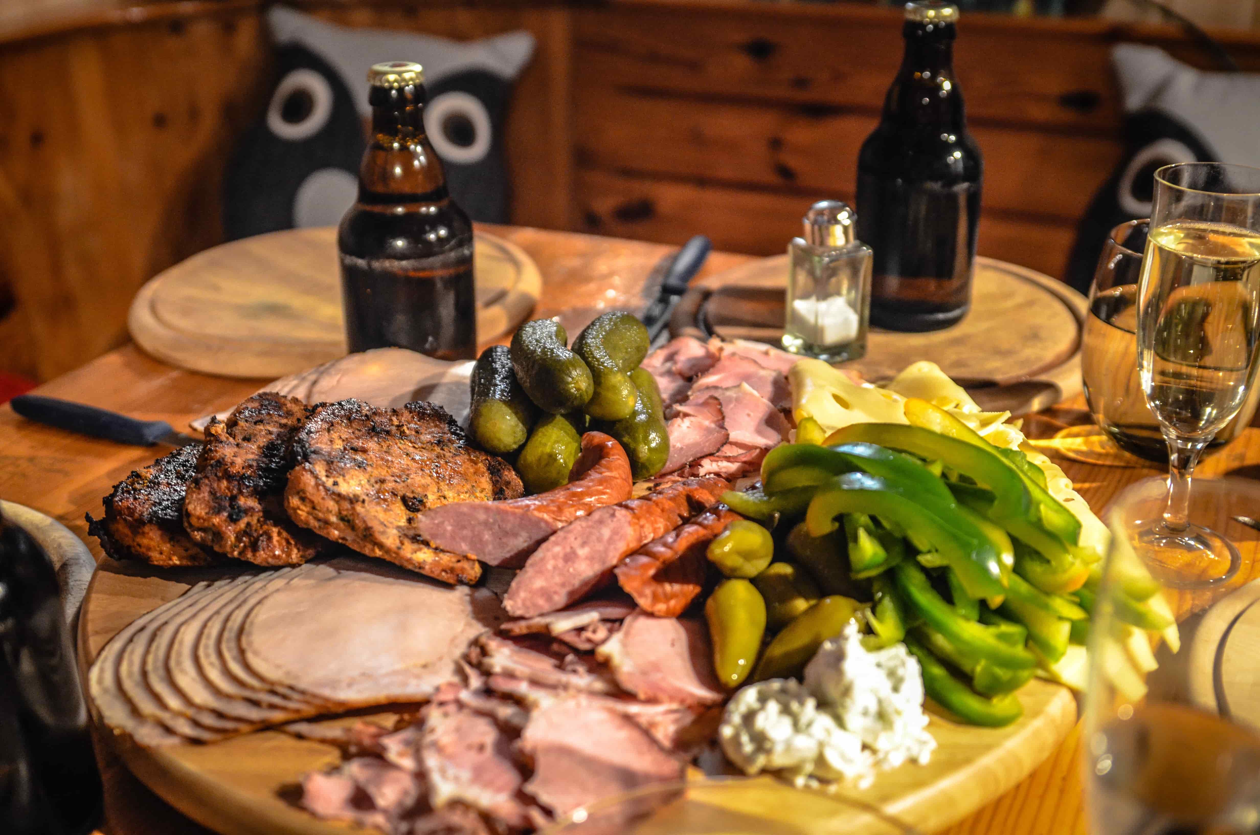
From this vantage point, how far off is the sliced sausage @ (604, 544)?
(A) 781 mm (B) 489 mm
(A)

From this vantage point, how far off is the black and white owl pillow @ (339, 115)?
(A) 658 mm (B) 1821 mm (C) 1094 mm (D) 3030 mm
(B)

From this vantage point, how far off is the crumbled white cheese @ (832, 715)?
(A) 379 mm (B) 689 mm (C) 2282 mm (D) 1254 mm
(B)

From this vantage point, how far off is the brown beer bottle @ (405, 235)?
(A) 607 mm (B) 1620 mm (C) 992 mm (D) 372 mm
(C)

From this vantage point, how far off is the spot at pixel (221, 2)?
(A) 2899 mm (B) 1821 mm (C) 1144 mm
(B)

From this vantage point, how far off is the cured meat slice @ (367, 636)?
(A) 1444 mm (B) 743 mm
(B)

